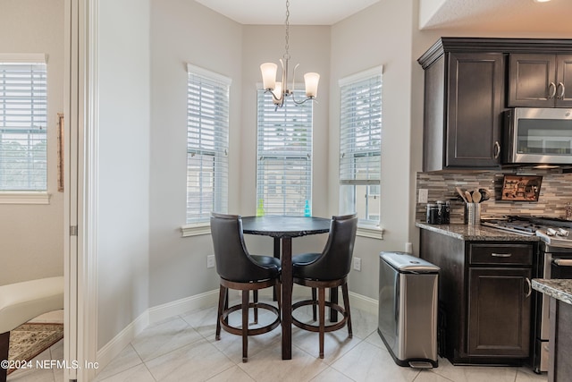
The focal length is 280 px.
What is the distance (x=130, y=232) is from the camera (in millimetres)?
2227

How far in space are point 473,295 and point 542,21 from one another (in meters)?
2.27

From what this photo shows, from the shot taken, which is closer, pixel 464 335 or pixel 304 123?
pixel 464 335

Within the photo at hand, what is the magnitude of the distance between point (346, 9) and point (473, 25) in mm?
1146

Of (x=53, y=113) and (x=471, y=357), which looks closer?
(x=471, y=357)

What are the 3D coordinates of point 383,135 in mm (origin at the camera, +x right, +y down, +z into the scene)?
(922, -522, 2680)

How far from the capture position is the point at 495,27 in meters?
2.37

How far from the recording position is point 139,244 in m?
2.36

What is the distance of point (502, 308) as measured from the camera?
1906 mm

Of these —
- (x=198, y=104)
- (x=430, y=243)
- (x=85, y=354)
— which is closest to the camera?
(x=85, y=354)

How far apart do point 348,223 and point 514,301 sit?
3.94 feet

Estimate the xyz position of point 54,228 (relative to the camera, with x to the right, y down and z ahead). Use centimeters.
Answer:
(-205, 33, 252)

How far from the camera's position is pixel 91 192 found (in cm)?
179

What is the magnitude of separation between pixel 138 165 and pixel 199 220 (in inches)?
31.3

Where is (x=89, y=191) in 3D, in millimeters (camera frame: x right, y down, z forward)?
(-1223, 0, 1774)

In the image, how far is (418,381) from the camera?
1.80 metres

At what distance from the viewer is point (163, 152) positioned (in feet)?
8.38

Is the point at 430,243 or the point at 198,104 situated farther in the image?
the point at 198,104

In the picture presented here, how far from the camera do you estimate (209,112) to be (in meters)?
2.89

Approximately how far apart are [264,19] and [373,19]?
3.60 feet

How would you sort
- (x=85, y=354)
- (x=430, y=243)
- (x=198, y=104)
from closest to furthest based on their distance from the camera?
(x=85, y=354)
(x=430, y=243)
(x=198, y=104)

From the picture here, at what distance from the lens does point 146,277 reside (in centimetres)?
246

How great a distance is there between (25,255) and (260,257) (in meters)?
2.09
